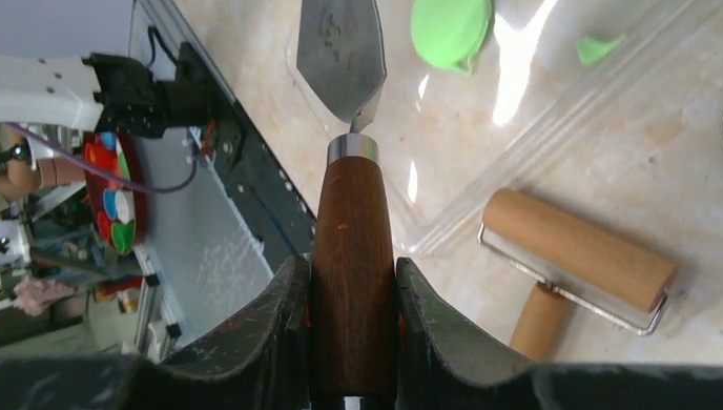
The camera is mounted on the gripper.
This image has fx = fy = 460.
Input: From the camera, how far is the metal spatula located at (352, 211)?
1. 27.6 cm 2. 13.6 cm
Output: 2. 13.6 cm
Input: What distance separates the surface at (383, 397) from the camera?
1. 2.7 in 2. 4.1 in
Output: 2. 4.1 in
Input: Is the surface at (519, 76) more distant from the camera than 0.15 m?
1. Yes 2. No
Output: 1. Yes
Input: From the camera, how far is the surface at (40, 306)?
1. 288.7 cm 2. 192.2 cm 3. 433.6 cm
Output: 1. 288.7 cm
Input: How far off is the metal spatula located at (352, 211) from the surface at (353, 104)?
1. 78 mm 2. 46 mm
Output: 1. 78 mm
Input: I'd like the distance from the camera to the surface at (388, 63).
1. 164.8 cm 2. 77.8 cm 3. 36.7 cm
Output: 3. 36.7 cm
